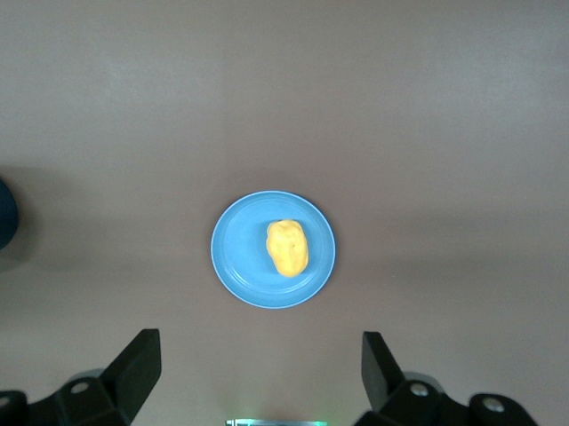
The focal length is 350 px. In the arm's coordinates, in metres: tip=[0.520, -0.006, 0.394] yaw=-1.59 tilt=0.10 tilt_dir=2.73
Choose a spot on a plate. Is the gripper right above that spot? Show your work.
Plate: pixel (240, 257)
Going straight down, the gripper lands at: (286, 202)
Gap right in the image: about -0.076 m
Gap up in the image: about -0.093 m
Image right, in the arm's axes = (cos(yaw), sin(yaw)) = (cos(-1.59), sin(-1.59)) = (-0.019, -1.000)
Image up, in the arm's axes = (-sin(yaw), cos(yaw)) = (1.000, -0.019)
Move = gap right * image right + gap up * image up = -0.076 * (-0.019, -1.000) + (-0.093) * (1.000, -0.019) = (-0.092, 0.078) m
Goal = tip + move = (0.520, -0.006) + (-0.092, 0.078) = (0.428, 0.072) m
Distance to move = sqrt((-0.092)^2 + 0.078^2) = 0.121 m
Lined up (within 0.02 m)? 0.121 >= 0.02, so no
